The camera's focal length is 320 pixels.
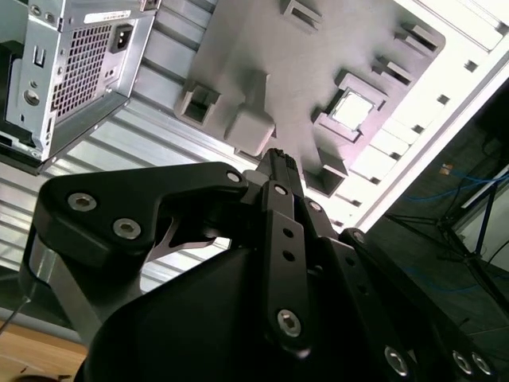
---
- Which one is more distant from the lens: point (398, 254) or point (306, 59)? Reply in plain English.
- Point (398, 254) is farther.
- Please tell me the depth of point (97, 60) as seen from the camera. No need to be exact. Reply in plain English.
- Close to 0.26 m.
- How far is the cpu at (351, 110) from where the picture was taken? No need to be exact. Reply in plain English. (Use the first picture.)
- 0.34 m, roughly.
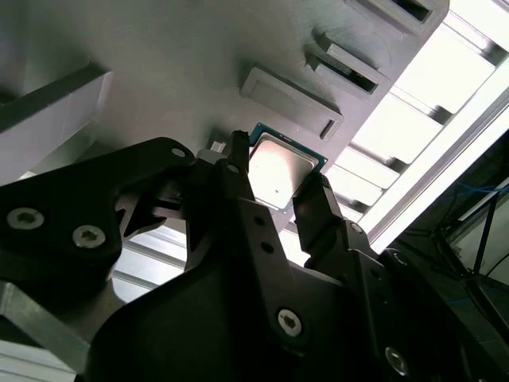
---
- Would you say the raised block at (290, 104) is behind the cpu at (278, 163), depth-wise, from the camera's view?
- Yep
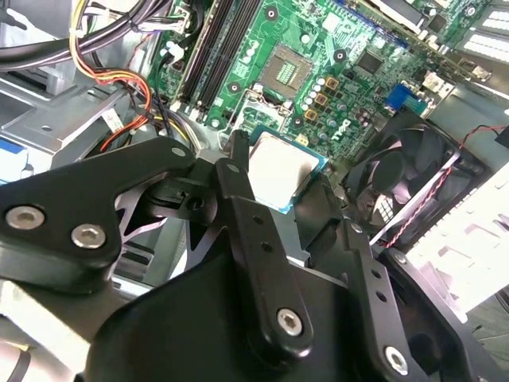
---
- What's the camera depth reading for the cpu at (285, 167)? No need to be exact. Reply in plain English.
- The camera is 0.15 m from the cpu at (285, 167).
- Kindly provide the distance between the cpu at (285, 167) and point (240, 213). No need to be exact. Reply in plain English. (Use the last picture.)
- That's roughly 0.07 m.
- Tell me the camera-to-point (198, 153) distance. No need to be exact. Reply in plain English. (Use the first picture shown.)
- 0.39 m or so.
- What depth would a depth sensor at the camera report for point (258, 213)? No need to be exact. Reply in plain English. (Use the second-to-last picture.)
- The depth is 0.09 m.
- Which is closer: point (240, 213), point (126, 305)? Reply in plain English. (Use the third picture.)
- It's point (126, 305).
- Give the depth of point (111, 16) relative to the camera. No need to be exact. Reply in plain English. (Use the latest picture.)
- 0.24 m from the camera.
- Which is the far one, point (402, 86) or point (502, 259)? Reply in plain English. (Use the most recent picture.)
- It's point (502, 259).
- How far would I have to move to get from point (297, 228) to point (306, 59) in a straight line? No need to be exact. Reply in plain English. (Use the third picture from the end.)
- It's about 0.27 m.
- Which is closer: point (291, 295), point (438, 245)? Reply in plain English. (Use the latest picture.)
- Point (291, 295), by the look of it.
